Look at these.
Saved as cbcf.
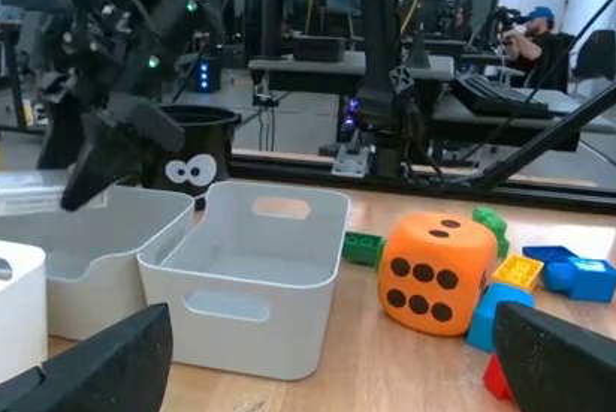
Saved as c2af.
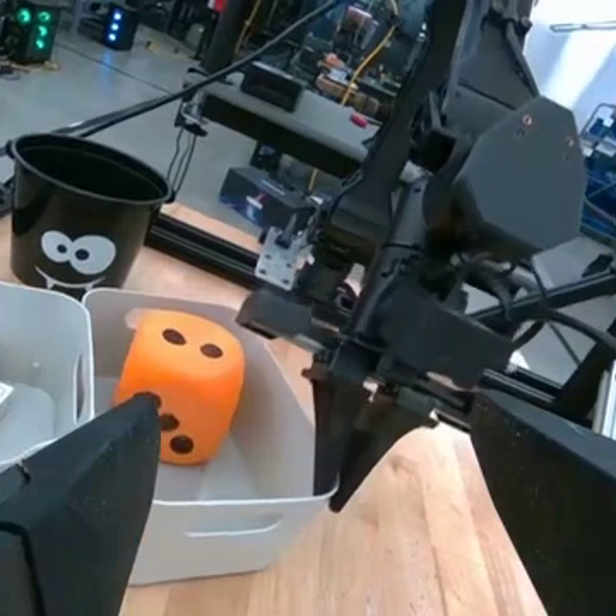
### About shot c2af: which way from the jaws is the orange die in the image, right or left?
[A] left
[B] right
A

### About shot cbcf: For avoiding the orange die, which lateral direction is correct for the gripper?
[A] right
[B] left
B

